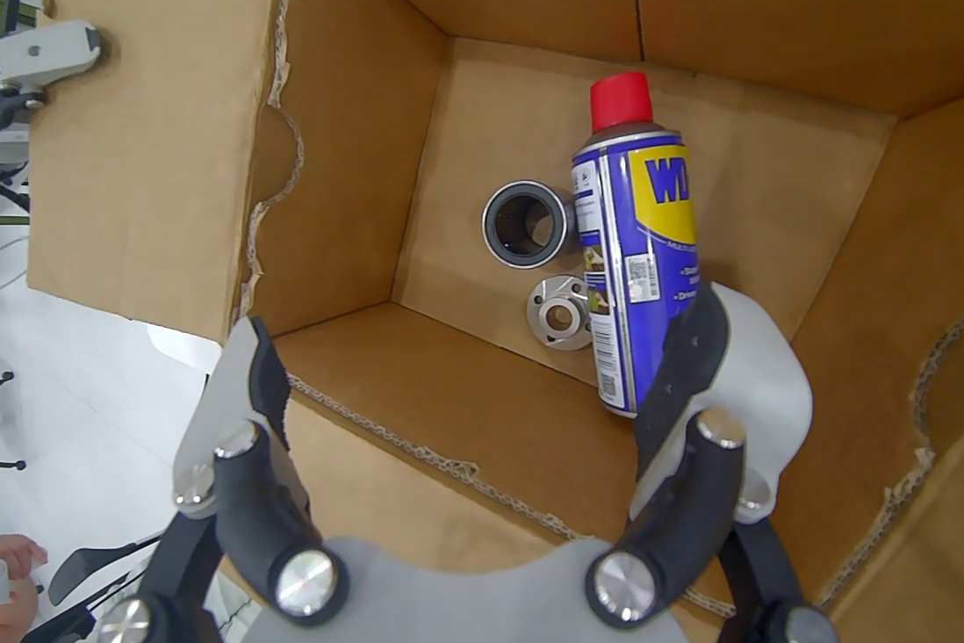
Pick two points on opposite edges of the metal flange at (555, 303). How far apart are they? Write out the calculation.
Real size ≈ 5.5 cm
Opposite edges: (552, 276), (561, 351)
Size in pixels = √((561 - 552)² + (351 - 276)²) = 76 px
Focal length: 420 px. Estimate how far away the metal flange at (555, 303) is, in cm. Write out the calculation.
Depth = focal length × real size / size in pixels = 420 × 5.5 / 76 = 30.4 cm
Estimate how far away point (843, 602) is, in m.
0.135
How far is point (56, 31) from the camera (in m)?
0.204
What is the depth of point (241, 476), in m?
0.074
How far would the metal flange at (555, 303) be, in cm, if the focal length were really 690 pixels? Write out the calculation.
Depth = focal length × real size / size in pixels = 690 × 5.5 / 76 = 49.9 cm
